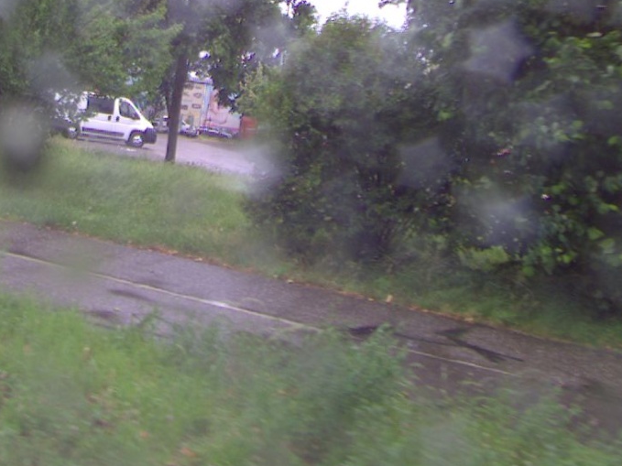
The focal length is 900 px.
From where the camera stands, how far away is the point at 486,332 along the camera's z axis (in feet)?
28.3

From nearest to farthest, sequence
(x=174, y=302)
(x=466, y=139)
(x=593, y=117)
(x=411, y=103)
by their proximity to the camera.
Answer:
(x=174, y=302)
(x=593, y=117)
(x=411, y=103)
(x=466, y=139)

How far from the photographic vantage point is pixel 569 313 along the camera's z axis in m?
9.52

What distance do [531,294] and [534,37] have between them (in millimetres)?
2554

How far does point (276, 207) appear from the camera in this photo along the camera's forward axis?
10.8m

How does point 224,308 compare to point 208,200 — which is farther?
point 208,200

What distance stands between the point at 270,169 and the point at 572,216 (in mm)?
3821

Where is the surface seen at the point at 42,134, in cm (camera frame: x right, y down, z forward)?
(-406, -143, 1327)

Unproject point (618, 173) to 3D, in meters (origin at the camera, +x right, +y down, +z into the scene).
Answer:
(3.13, -0.63, 10.28)

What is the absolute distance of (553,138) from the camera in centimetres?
877

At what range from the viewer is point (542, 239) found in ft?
30.6

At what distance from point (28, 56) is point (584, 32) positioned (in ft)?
24.8

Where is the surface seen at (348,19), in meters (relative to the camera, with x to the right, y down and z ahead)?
(0.44, -2.56, 11.41)

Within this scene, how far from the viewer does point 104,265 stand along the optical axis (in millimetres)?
8854

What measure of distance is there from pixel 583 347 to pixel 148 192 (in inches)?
305

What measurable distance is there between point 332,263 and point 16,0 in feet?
17.5

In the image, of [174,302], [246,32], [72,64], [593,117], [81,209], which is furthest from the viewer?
[246,32]

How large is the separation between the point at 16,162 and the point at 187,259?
4849 millimetres

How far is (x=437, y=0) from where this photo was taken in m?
9.76

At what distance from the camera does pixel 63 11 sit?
12.8 metres

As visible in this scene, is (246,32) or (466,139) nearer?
(466,139)

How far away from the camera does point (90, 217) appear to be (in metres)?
11.2

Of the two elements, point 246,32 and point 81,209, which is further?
point 246,32
